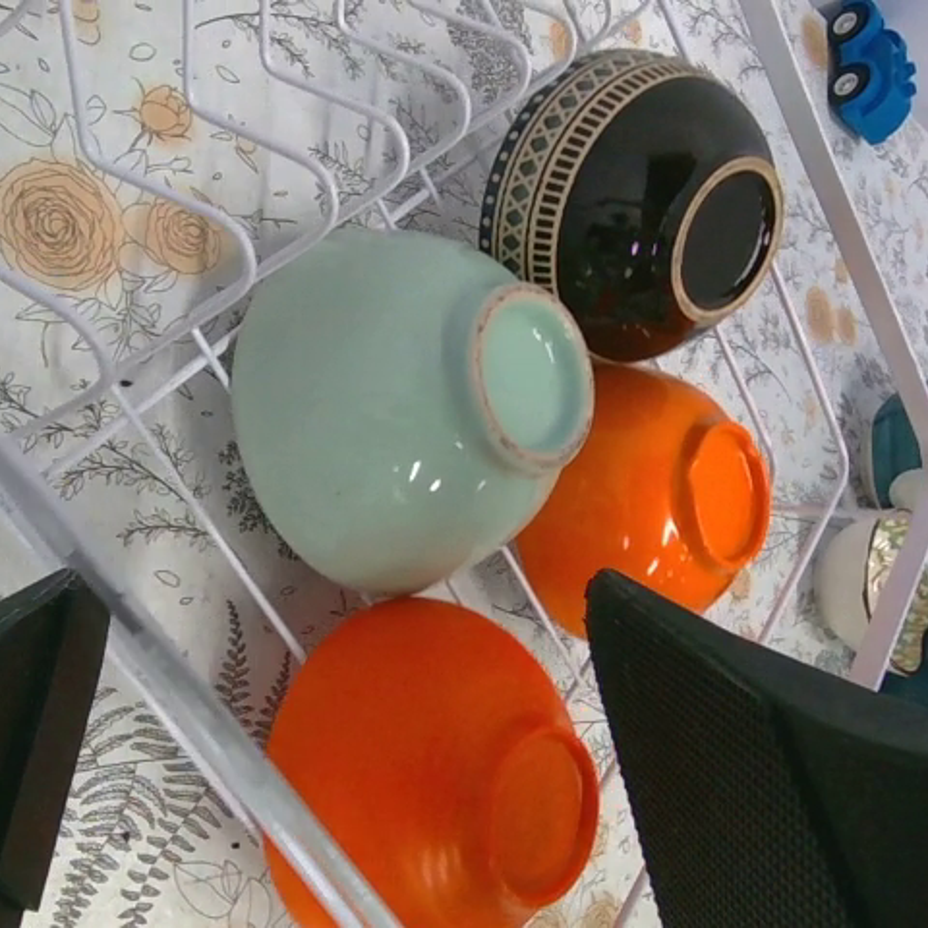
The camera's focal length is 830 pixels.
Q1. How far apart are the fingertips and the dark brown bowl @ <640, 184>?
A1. 0.174 metres

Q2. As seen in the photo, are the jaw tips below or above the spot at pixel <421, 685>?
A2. above

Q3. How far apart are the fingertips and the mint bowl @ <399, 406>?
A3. 0.077 metres

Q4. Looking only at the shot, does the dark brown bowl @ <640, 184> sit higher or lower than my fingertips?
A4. higher

